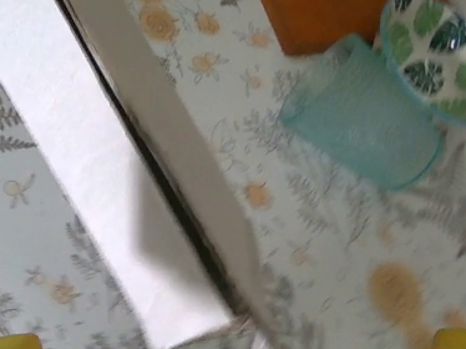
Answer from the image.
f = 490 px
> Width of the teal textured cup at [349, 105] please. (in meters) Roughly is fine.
roughly 0.07 m
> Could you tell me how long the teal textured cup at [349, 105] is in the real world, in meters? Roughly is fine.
Somewhere around 0.11 m.
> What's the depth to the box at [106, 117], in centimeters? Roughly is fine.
Somewhere near 12 cm.
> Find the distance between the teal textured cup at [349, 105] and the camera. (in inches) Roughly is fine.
The teal textured cup at [349, 105] sits about 12 in away.
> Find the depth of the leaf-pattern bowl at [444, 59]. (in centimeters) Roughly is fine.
The leaf-pattern bowl at [444, 59] sits about 43 cm away.
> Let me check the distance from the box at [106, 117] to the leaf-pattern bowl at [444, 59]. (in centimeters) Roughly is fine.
It's about 39 cm.
